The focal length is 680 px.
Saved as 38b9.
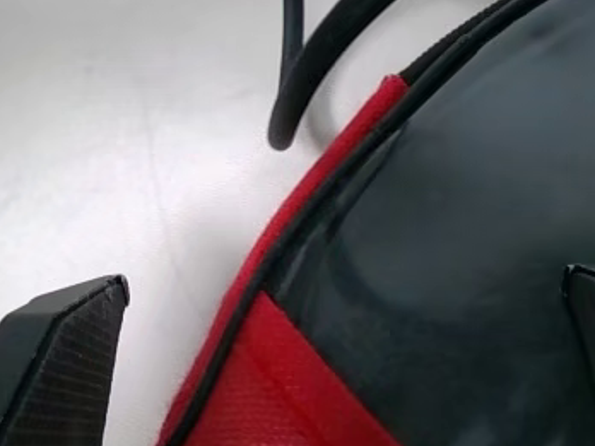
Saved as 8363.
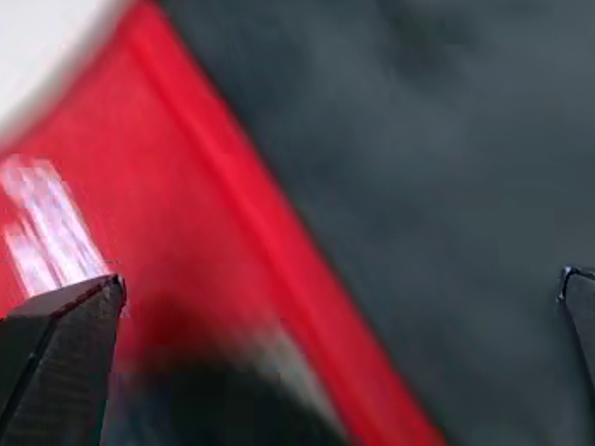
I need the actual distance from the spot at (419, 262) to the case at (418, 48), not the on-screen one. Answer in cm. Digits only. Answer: 4.6
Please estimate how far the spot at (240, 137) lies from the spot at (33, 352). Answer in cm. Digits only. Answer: 6.7
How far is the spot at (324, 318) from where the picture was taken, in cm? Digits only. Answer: 10.9
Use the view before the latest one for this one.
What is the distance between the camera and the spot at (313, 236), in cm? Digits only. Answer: 12.0
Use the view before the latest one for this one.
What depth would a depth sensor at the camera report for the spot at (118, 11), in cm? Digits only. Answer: 18.9
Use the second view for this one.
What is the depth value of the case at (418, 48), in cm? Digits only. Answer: 13.2
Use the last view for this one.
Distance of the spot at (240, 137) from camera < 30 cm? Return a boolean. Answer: true
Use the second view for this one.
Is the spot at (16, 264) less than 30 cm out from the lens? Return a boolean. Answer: true
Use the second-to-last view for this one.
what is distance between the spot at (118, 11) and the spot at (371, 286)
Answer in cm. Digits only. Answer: 12.0
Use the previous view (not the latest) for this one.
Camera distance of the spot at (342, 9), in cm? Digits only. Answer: 10.0
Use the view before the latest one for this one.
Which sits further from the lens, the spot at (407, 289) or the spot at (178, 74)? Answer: spot at (178, 74)
